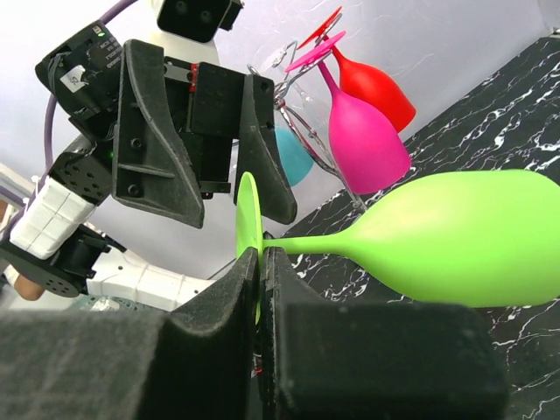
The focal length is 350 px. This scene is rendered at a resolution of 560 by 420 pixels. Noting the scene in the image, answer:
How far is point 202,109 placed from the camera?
243 mm

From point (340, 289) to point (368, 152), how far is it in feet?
0.965

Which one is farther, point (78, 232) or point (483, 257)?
point (78, 232)

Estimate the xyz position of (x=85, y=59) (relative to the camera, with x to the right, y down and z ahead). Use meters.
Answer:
(-0.147, -0.116, 0.256)

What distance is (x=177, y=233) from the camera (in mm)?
836

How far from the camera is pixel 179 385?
0.042 m

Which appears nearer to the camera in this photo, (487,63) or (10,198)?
(10,198)

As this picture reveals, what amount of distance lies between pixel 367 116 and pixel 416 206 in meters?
0.233

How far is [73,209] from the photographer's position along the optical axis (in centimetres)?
38.4

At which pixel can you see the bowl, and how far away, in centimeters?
(455, 241), 16.3 centimeters

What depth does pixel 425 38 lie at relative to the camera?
0.676 metres

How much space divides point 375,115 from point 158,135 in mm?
264

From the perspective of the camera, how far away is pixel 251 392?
580 millimetres

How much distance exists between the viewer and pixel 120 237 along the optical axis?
0.820 meters

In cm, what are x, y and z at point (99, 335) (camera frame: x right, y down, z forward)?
(-1.7, 1.1, 3.2)

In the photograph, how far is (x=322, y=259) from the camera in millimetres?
677

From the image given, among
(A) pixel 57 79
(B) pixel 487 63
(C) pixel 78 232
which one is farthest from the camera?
(B) pixel 487 63

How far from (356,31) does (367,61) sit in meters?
0.061
